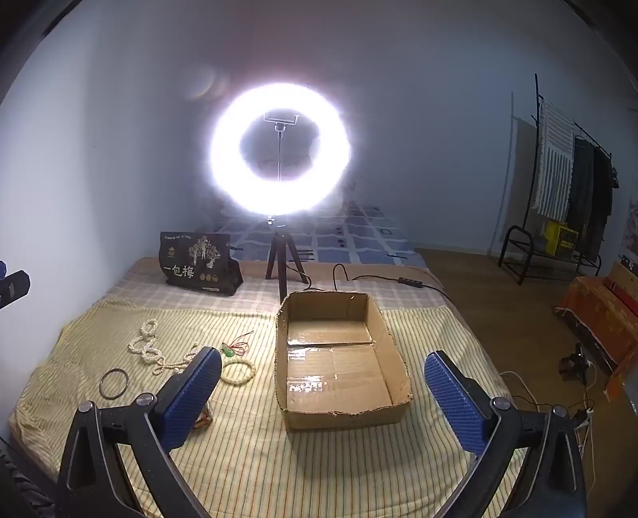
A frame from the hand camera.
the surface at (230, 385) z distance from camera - 34.1 centimeters
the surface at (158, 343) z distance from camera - 40.0 centimeters
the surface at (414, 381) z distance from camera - 35.9 centimeters
